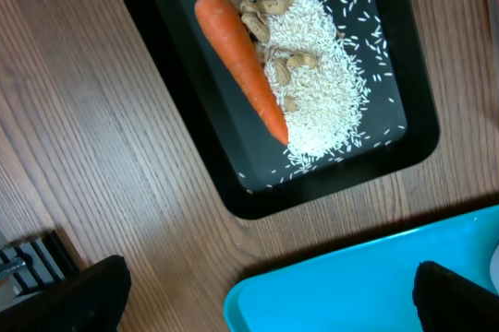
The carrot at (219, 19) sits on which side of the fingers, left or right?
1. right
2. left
2.

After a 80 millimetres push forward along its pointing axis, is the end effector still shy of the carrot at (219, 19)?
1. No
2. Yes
2.

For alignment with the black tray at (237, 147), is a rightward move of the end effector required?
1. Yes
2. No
2.

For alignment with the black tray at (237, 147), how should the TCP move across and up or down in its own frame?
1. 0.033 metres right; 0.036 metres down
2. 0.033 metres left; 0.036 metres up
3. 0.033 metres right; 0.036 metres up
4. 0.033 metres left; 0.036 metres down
4.

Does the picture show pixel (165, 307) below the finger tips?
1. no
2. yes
2.

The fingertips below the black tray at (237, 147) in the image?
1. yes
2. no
1.

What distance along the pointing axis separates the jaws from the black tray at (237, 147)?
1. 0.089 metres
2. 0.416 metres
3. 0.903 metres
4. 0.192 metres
4.

